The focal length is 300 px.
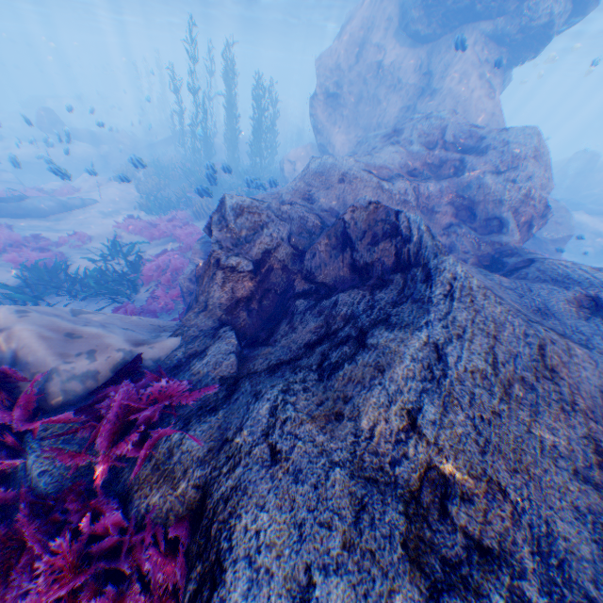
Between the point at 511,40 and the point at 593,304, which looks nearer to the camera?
the point at 593,304

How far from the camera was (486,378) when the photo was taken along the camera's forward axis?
294 centimetres

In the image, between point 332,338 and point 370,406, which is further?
point 332,338

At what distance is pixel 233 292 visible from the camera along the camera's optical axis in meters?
4.91

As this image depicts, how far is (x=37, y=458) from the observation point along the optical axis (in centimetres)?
267

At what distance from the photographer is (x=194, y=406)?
310 cm

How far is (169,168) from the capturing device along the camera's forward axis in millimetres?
19547

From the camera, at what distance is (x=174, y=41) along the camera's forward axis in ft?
184

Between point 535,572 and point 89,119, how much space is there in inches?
1984

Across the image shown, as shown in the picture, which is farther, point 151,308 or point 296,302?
point 151,308

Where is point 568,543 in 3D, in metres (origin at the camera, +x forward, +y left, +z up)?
(2.21, -1.96, -1.77)

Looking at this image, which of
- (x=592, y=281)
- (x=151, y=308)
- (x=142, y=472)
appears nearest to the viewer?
(x=142, y=472)

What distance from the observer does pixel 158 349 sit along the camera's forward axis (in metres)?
4.18

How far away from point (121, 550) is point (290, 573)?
1.35 meters

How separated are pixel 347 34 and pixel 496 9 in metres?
6.70

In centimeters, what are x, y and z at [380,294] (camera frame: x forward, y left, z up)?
(425, -111, 10)

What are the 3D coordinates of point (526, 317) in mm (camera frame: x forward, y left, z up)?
(4035, -3007, -221)

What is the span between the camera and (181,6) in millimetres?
31531

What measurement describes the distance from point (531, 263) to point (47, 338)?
8210 mm

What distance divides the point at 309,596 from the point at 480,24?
1890cm

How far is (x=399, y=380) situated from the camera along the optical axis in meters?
2.83

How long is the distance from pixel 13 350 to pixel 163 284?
21.2ft

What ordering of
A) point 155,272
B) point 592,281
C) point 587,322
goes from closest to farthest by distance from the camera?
point 587,322 → point 592,281 → point 155,272
